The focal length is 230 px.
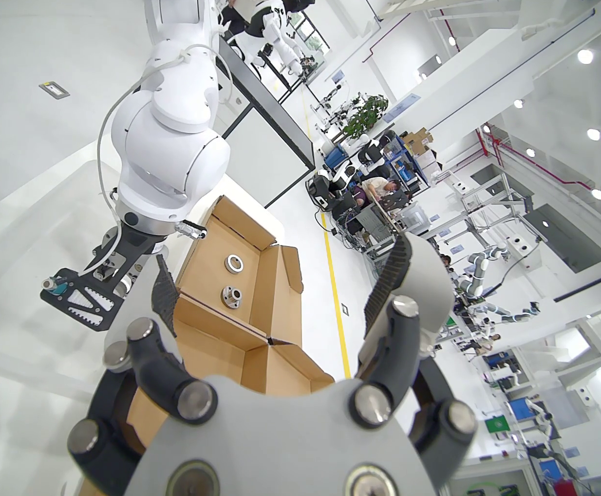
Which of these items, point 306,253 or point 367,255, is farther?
point 367,255

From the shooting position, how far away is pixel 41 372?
0.248 metres

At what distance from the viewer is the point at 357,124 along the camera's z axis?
483.8cm

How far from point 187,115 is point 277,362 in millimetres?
462

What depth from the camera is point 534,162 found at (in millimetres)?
5444

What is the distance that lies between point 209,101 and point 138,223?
6.11 inches

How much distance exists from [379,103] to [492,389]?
7222 millimetres

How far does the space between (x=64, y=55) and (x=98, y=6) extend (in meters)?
1.336

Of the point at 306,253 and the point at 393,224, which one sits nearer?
the point at 306,253

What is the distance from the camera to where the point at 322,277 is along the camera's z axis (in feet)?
8.802

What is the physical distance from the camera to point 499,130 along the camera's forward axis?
6.077 metres

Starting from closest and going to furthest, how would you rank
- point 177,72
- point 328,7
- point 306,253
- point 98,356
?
point 177,72, point 98,356, point 306,253, point 328,7

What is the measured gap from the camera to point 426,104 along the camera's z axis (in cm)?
416.3

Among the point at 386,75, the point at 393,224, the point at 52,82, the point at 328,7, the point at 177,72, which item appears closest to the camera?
the point at 177,72

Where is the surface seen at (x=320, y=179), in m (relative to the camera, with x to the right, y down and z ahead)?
(0.292, -1.100, 3.789)

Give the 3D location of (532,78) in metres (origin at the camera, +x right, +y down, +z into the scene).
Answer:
(4.090, -2.978, 3.815)

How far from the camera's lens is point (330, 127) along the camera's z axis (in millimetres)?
5717

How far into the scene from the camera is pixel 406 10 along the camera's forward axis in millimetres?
5142

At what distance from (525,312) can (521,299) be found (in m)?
0.643

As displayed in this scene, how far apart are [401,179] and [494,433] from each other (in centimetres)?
629.5

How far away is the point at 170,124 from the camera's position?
0.202 meters

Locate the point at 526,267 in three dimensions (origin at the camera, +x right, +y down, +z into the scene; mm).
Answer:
(4714, 408, 4855)
